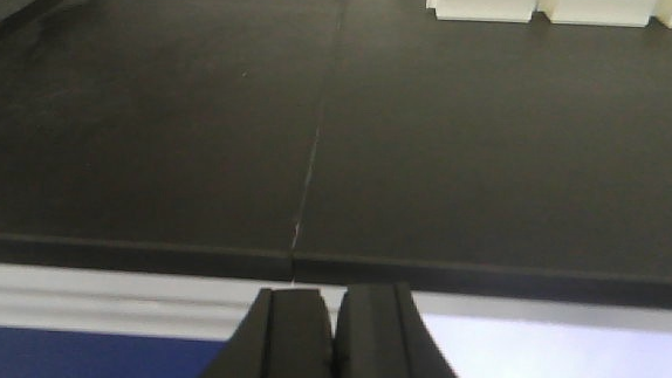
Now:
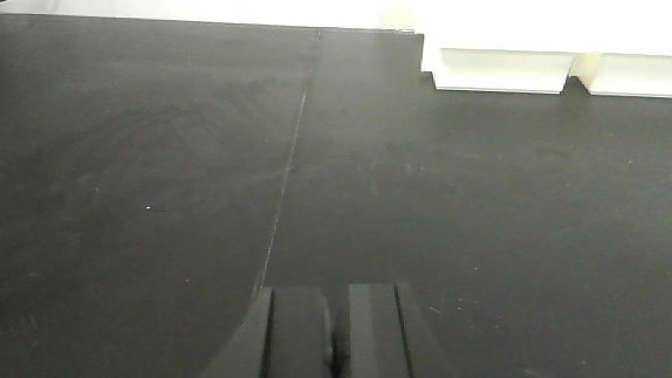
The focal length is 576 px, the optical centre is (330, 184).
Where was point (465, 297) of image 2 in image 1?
[446, 115]
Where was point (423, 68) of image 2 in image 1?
[427, 5]
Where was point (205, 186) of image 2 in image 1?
[277, 66]
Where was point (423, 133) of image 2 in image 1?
[426, 43]
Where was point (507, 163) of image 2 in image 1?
[483, 58]
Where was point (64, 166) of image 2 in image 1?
[181, 55]
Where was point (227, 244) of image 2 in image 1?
[296, 91]
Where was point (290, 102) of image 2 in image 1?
[330, 25]
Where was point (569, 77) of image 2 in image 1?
[535, 12]
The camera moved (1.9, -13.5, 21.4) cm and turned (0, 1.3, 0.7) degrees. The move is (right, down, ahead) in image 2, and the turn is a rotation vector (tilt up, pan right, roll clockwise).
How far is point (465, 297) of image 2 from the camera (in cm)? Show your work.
In image 1: (446, 115)
Lens distortion: small
Without the rotation = (446, 115) rotated by (0, -1.3, -0.7) degrees = (432, 114)
Parallax in y = 114 - 297 = -183 px
Pixels from centre = 114 - 184 = -70 px
Depth = (focal length · move down - pixels from centre · move ahead) / parallax = (576 · (-13.5) - (-70) · 21.4) / (-183) = (-7776 - (-1498)) / (-183) = -6278 / (-183) = 34.3 cm
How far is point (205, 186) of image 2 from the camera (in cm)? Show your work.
In image 1: (277, 66)
Lens distortion: small
Without the rotation = (277, 66) rotated by (0, -1.3, -0.7) degrees = (262, 66)
Parallax in y = 66 - 186 = -120 px
Pixels from centre = 66 - 184 = -118 px
Depth = (focal length · move down - pixels from centre · move ahead) / parallax = (576 · (-13.5) - (-118) · 21.4) / (-120) = (-7776 - (-2525.2)) / (-120) = -5250.8 / (-120) = 43.8 cm
